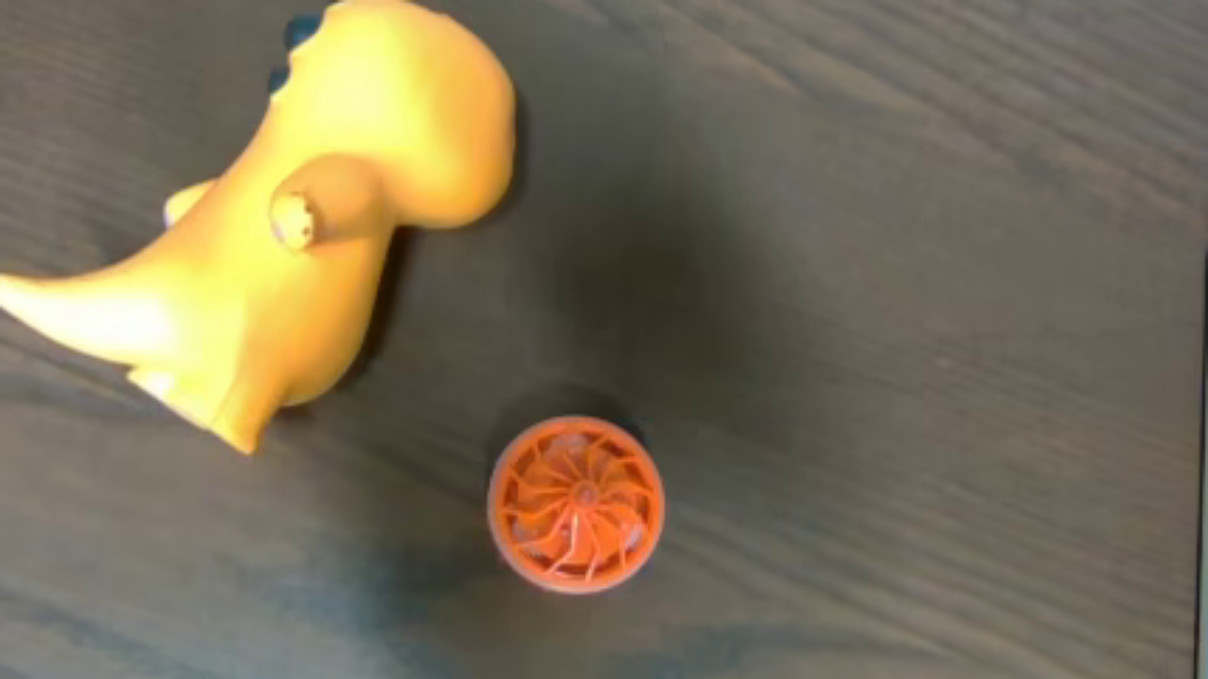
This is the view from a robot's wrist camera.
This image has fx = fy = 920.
Width across the orange disc, please. Looks like 5.1 cm.
Which one's further back, the yellow dinosaur toy or the orange disc? The orange disc is further away.
Give the 3D distance separating the orange disc at (578, 486) and the yellow dinosaur toy at (229, 308). approx 10.4 cm
